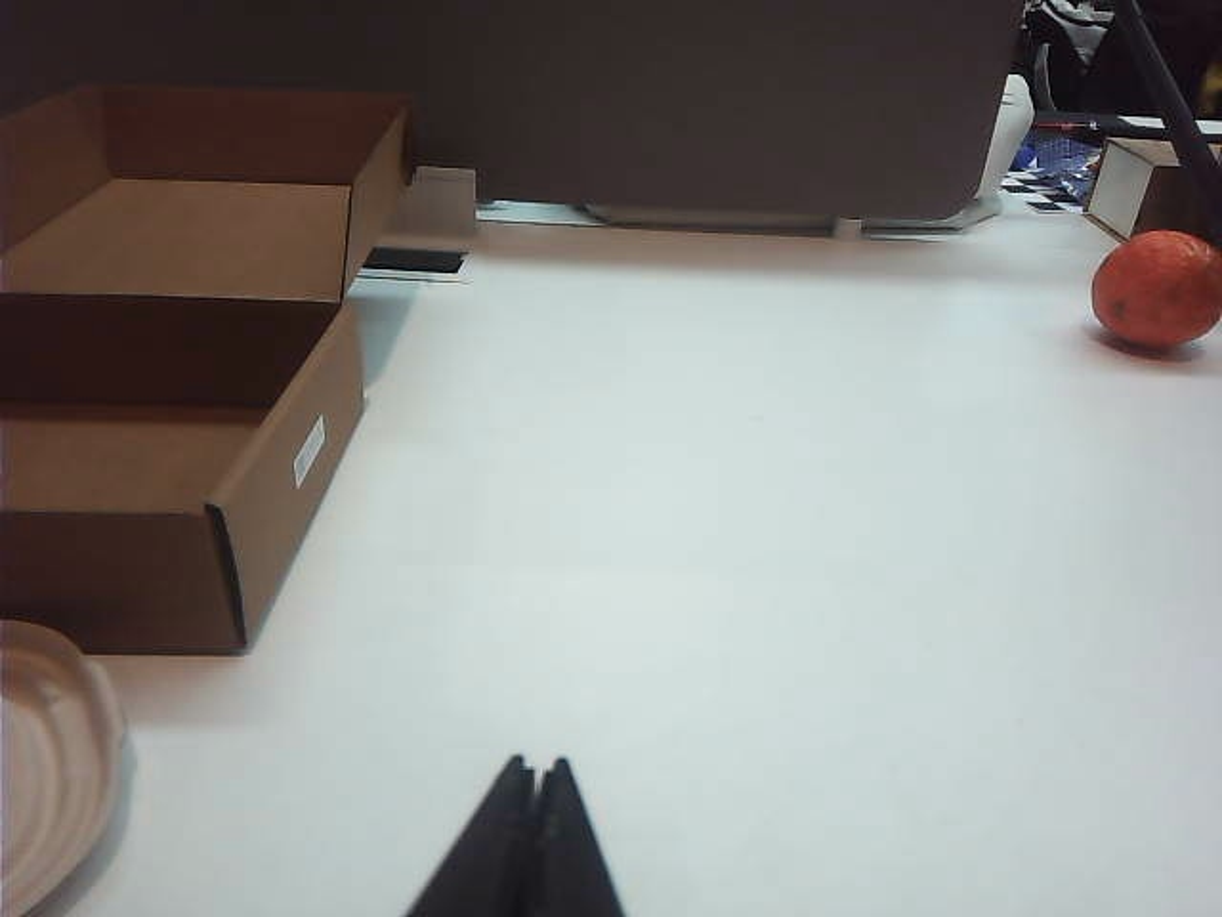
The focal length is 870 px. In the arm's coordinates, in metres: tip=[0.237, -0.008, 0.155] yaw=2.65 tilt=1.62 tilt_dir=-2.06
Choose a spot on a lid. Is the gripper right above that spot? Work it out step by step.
Lid: at (48, 755)
Spot straight below the gripper: below the picture
Gap right in the picture ≈ -0.163 m
Gap up in the picture ≈ 0.119 m
Picture right, in the arm's axes = (cos(yaw), sin(yaw)) = (cos(2.65), sin(2.65)) = (-0.882, 0.472)
Picture up, in the arm's axes = (-sin(yaw), cos(yaw)) = (-0.472, -0.882)
Move = gap right × picture right + gap up × picture up = -0.163 × (-0.882, 0.472) + 0.119 × (-0.472, -0.882) = (0.088, -0.182) m
Goal = tip + move = (0.237, -0.008) + (0.088, -0.182) = (0.325, -0.190) m
Length of the move = √(0.088² + (-0.182)²) = 0.202 m
Lined up (within 0.02 m)? 0.202 ≥ 0.02, so no
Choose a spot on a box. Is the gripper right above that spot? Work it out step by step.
Box: at (182, 365)
Spot straight below the gripper: below the picture
Gap right in the picture ≈ -0.220 m
Gap up in the picture ≈ 0.346 m
Picture right, in the arm's axes = (cos(yaw), sin(yaw)) = (cos(2.65), sin(2.65)) = (-0.882, 0.472)
Picture up, in the arm's axes = (-sin(yaw), cos(yaw)) = (-0.472, -0.882)
Move = gap right × picture right + gap up × picture up = -0.220 × (-0.882, 0.472) + 0.346 × (-0.472, -0.882) = (0.031, -0.409) m
Goal = tip + move = (0.237, -0.008) + (0.031, -0.409) = (0.268, -0.417) m
Length of the move = √(0.031² + (-0.409)²) = 0.410 m
Lined up (within 0.02 m)? 0.410 ≥ 0.02, so no
